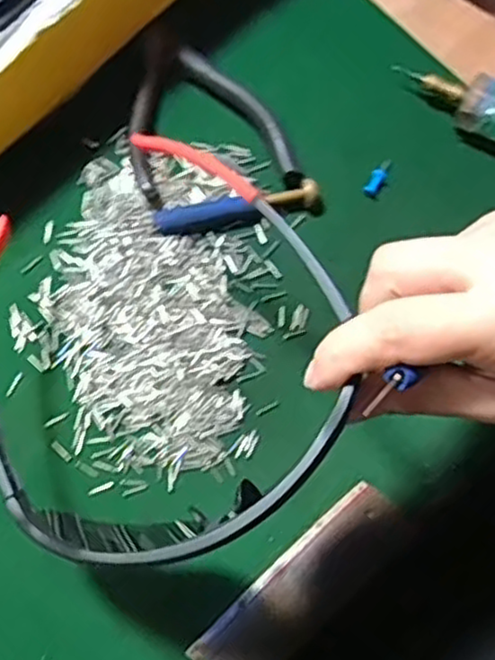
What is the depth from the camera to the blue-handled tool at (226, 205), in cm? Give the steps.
Opposite edges: (154, 226), (320, 194)
Physical size across the view ≈ 8.9 cm
Apparent size = √((320 − 154)² + (226 − 194)²) = 169 px
Focal length ≈ 700 px
Distance = focal length × physical size / apparent size = 700 × 8.9 / 169 = 36.9 cm
